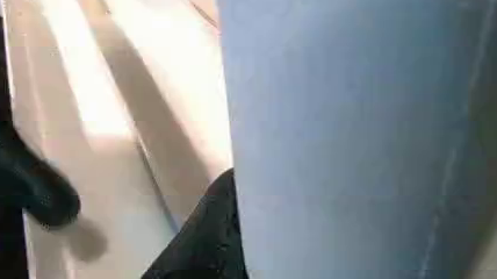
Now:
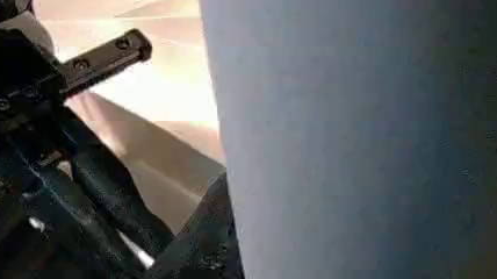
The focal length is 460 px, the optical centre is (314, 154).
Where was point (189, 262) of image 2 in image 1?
on the gripper
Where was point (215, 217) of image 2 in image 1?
on the gripper
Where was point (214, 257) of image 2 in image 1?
on the gripper
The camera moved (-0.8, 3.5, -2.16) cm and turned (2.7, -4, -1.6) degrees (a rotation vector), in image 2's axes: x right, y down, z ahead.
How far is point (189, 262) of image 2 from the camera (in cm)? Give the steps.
In image 1: it moves with the camera, so can't triangulate
Depth ≈ 7.5 cm
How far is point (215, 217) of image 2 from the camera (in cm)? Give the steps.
In image 1: it moves with the camera, so can't triangulate
Depth ≈ 8.3 cm
